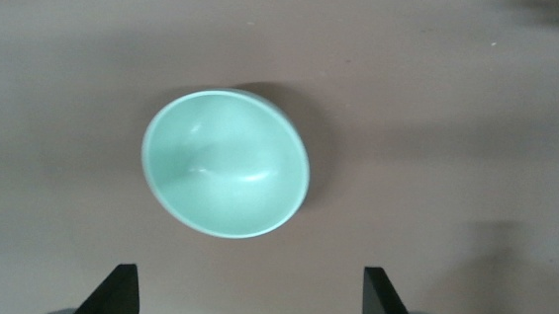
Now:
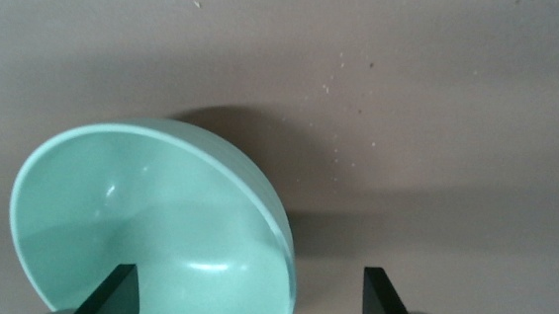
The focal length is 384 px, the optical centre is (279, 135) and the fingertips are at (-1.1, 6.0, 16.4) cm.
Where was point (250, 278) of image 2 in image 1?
[278, 179]
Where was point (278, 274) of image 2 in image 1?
[297, 172]
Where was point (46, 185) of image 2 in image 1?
[164, 126]
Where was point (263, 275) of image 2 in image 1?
[287, 177]
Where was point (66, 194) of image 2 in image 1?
[170, 132]
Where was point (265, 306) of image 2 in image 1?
[288, 192]
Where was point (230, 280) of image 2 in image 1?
[264, 182]
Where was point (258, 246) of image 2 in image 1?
[283, 161]
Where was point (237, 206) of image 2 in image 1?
[274, 137]
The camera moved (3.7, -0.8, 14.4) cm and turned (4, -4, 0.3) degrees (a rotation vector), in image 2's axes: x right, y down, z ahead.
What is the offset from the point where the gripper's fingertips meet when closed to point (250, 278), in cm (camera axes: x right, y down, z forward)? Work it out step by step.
Match in image 1: (278, 179)
Lens distortion: small
Without the rotation = (278, 179) rotated by (-4, 4, -0.3) degrees = (305, 207)
Parallax in y = 207 - 278 = -71 px
Pixels from centre = 207 - 135 = 72 px
Depth = (focal length · move down - pixels from centre · move ahead) / parallax = (384 · (-0.8) - 72 · 14.4) / (-71) = (-307.2 - 1036.8) / (-71) = -1344 / (-71) = 18.9 cm
Right of the camera = (x - centre x) · depth / focal length = (250 - 279) · 18.9 / 384 = -1.4 cm
Down from the camera = (y - centre y) · depth / focal length = (278 - 135) · 18.9 / 384 = 7.0 cm
From the fingertips = (right, down, depth) - fingertips = (-1.4, 7.0, 18.9) - (-1.1, 6.0, 16.4) = (-0.3, 1.0, 2.5) cm
Would closing now pinch that exact spot? no
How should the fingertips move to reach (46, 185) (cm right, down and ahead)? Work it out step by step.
Match in image 1: (164, 126)
Lens distortion: small
Without the rotation = (164, 126) rotated by (-4, 4, -0.3) degrees = (193, 153)
Parallax in x = 193 - 46 = 147 px
Pixels from centre = 193 - 279 = -86 px
Depth = (focal length · move right - pixels from centre · move ahead) / parallax = (384 · 3.7 - (-86) · 14.4) / 147 = (1420.8 - (-1238.4)) / 147 = 2659.2 / 147 = 18.1 cm
Right of the camera = (x - centre x) · depth / focal length = (46 - 279) · 18.1 / 384 = -11.0 cm
Down from the camera = (y - centre y) · depth / focal length = (185 - 135) · 18.1 / 384 = 2.4 cm
From the fingertips = (right, down, depth) - fingertips = (-11.0, 2.4, 18.1) - (-1.1, 6.0, 16.4) = (-9.9, -3.6, 1.7) cm
Would closing now pinch that exact spot? no
